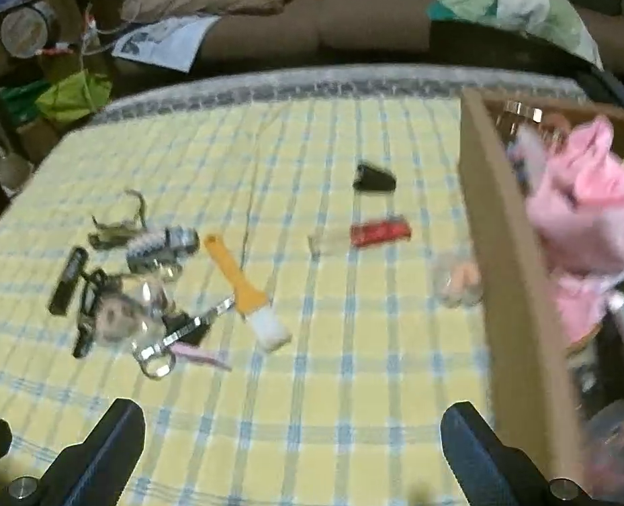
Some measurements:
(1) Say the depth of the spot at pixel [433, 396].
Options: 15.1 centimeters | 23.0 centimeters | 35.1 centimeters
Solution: 23.0 centimeters
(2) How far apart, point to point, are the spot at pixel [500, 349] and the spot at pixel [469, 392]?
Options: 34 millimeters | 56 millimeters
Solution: 34 millimeters
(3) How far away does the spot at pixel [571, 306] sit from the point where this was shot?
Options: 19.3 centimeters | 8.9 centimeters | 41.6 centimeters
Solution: 19.3 centimeters
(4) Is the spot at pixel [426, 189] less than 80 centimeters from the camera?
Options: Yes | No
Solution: Yes
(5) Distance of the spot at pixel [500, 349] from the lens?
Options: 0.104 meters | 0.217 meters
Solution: 0.217 meters
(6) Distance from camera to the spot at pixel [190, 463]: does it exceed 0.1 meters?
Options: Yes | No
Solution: Yes
